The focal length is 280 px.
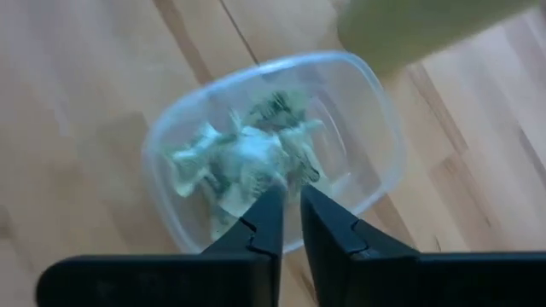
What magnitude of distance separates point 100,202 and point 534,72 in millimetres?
415

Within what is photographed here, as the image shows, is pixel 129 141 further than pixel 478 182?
No

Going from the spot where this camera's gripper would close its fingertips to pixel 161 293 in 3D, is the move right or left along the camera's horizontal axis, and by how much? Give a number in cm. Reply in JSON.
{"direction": "left", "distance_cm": 2.5}

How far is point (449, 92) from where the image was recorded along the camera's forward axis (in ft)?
0.828

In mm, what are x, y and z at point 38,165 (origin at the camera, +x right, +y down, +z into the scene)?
(-134, 7, 158)

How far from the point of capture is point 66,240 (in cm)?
15.6

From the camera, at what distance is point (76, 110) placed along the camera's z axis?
0.549 feet

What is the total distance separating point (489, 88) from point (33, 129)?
370 millimetres

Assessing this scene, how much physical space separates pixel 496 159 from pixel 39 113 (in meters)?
0.362

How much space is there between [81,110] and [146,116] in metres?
0.037

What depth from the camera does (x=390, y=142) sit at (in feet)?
0.742

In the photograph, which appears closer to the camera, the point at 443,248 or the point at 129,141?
the point at 129,141

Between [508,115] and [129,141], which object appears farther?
[508,115]

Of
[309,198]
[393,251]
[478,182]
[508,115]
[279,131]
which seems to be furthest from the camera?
[508,115]

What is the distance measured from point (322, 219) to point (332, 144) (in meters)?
0.140

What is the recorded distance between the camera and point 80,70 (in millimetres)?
171

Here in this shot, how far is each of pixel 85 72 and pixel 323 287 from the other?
0.602ft

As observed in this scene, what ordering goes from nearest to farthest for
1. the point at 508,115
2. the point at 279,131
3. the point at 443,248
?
1. the point at 279,131
2. the point at 443,248
3. the point at 508,115

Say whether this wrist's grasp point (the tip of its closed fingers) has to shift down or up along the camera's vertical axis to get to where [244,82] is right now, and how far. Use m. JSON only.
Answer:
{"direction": "up", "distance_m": 0.060}

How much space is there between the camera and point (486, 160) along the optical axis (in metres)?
0.253

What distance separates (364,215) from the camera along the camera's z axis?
0.211 metres

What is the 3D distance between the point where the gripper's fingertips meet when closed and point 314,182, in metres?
0.089

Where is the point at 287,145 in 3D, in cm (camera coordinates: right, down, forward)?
(1.0, -0.4, 17.5)

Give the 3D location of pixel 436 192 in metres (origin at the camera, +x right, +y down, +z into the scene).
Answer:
(0.139, 0.034, 0.233)

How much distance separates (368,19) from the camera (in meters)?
0.190

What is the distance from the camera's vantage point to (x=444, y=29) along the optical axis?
0.527 feet

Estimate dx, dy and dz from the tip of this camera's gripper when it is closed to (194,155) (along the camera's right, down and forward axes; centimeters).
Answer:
(-5.4, -1.7, 4.8)
